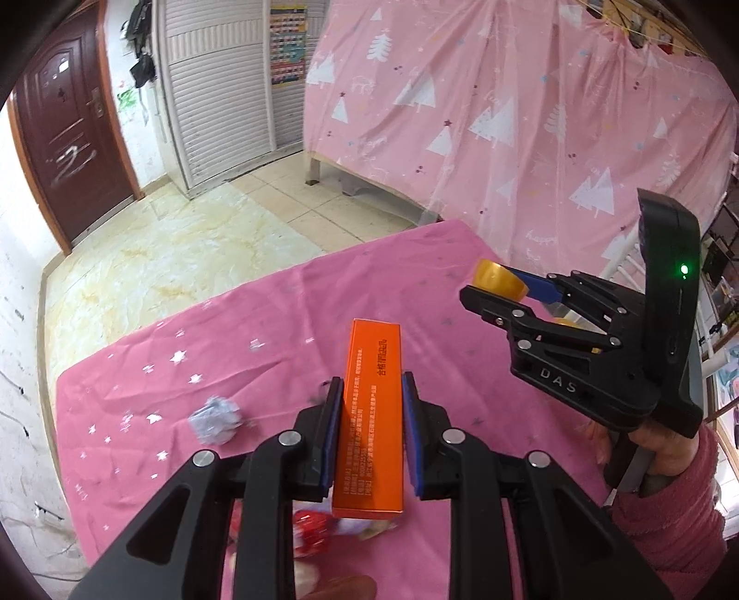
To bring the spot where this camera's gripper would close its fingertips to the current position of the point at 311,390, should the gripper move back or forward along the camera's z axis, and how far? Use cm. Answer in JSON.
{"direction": "forward", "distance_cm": 8.9}

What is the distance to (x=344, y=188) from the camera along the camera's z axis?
1686 millimetres

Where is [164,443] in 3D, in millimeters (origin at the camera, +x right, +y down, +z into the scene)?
(-174, 108, 173)

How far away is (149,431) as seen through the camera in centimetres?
17.5

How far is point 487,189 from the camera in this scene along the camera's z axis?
3.389 feet

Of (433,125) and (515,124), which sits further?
(433,125)

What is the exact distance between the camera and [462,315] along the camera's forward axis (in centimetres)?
27.8

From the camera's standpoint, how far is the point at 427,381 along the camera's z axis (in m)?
0.234

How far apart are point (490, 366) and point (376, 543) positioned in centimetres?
18.2

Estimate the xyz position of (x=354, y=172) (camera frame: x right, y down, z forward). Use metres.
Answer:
(-0.098, -0.786, 1.437)

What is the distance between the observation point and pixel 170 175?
1.661m

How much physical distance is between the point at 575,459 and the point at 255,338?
0.325 metres

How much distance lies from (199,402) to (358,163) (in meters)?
1.463

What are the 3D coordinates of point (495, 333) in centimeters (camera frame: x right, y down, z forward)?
(12.5, 1.9, 26.9)

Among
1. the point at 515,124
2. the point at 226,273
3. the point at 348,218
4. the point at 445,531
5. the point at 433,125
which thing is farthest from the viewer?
the point at 348,218

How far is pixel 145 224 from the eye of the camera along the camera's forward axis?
4.786 feet

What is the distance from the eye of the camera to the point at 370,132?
3.990ft

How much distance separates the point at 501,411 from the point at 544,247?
3.387 feet

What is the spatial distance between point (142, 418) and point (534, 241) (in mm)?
1264

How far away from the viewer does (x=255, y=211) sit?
1.553m

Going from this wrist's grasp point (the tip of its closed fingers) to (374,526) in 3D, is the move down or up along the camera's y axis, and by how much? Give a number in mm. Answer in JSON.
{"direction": "down", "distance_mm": 105}

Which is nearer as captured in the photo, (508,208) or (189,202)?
(508,208)

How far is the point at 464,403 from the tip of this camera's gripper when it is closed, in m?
0.129

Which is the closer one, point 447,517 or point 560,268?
point 447,517

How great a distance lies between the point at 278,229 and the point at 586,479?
1.602 meters

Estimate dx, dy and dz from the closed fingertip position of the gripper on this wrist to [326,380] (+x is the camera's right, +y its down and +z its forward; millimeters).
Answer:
(-37, 19, 95)

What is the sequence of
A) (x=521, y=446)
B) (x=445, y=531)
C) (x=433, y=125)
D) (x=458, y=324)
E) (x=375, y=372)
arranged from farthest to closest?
(x=433, y=125) > (x=458, y=324) > (x=521, y=446) > (x=445, y=531) > (x=375, y=372)
